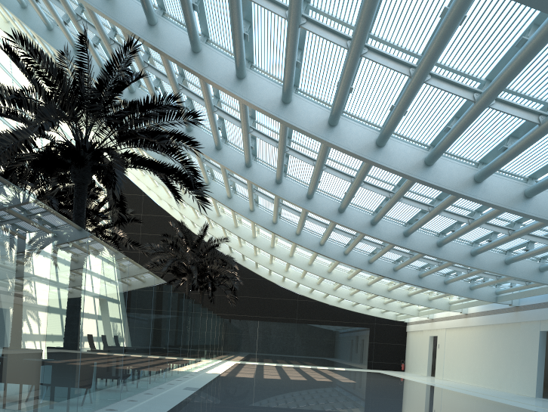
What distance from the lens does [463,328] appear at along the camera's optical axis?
3061 cm

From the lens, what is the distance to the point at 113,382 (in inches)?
436

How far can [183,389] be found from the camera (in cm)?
1563

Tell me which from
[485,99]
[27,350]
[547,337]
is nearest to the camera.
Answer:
[27,350]

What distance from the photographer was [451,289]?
24.3 metres

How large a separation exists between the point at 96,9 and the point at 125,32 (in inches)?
55.0

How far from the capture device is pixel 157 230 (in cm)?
4355

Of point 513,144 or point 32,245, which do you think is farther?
point 513,144

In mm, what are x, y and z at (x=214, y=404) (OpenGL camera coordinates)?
(-1184, -3916, -12710)

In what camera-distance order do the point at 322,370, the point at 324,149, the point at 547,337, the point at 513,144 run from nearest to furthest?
the point at 513,144, the point at 324,149, the point at 547,337, the point at 322,370

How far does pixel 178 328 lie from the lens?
1938 centimetres

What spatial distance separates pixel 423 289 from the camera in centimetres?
2747

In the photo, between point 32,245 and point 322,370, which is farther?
point 322,370

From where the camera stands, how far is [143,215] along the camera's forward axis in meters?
43.7

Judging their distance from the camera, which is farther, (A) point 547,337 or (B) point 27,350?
(A) point 547,337

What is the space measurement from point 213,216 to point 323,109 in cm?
1862

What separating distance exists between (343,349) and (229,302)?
800 centimetres

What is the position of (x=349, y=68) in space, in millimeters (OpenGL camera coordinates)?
(1087, 1946, -10244)

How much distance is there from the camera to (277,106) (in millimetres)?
12776

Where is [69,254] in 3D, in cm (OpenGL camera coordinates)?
(-264, -61, -851)

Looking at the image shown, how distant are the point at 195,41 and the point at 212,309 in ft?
104

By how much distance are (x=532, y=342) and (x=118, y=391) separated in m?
16.2

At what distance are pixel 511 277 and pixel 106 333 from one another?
40.5 feet
